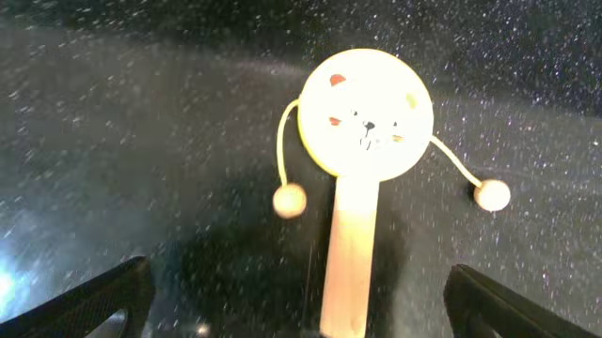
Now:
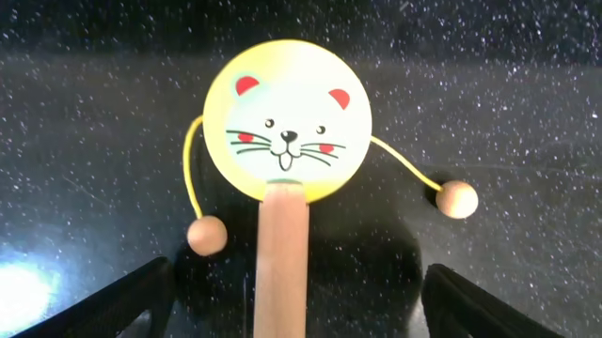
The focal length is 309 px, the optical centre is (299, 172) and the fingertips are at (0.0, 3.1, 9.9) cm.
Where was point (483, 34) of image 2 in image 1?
[515, 68]
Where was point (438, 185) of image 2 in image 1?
[479, 182]
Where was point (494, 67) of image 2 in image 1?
[522, 95]
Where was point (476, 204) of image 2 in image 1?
[507, 199]
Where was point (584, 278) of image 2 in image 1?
[585, 274]
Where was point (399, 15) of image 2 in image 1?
[453, 45]
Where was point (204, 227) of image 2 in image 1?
[291, 193]
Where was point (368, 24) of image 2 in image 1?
[429, 48]
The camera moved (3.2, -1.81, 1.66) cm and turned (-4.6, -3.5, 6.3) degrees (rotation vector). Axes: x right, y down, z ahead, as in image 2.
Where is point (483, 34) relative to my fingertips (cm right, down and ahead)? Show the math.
Same point in image 1: (515, 68)
Lens distortion: small
Corrected for the turn = (515, 68) rotated by (4.6, 3.5, -6.3) degrees = (537, 7)
Shift in x = 537 − 483 = 54 px
Pixels from centre = 537 − 299 = 238 px
Depth = (focal length × move right − pixels from centre × move ahead) ÷ shift = (309 × 3.2 − 238 × 1.66) ÷ 54 = (988.8 − 395.08) ÷ 54 = 593.72 ÷ 54 = 11.0 cm
Right of the camera = (x − centre x) × depth ÷ focal length = (483 − 299) × 11.0 ÷ 309 = 6.6 cm
Down from the camera = (y − centre y) × depth ÷ focal length = (34 − 172) × 11.0 ÷ 309 = -4.9 cm
From the fingertips = (right, down, depth) − fingertips = (6.6, -4.9, 11.0) − (0.0, 3.1, 9.9) = (6.6, -8.0, 1.1) cm
If I closed now, would that point be between the fingertips? no
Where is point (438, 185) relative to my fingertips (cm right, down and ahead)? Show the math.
Same point in image 1: (479, 182)
Lens distortion: small
Corrected for the turn = (479, 182) rotated by (4.6, 3.5, -6.3) degrees = (504, 135)
Shift in x = 504 − 438 = 66 px
Pixels from centre = 504 − 299 = 205 px
Depth = (focal length × move right − pixels from centre × move ahead) ÷ shift = (309 × 3.2 − 205 × 1.66) ÷ 66 = (988.8 − 340.3) ÷ 66 = 648.5 ÷ 66 = 9.8 cm
Right of the camera = (x − centre x) × depth ÷ focal length = (438 − 299) × 9.8 ÷ 309 = 4.4 cm
Down from the camera = (y − centre y) × depth ÷ focal length = (185 − 172) × 9.8 ÷ 309 = 0.4 cm
From the fingertips = (right, down, depth) − fingertips = (4.4, 0.4, 9.8) − (0.0, 3.1, 9.9) = (4.4, -2.7, -0.1) cm
If I closed now, would that point be between the fingertips? no
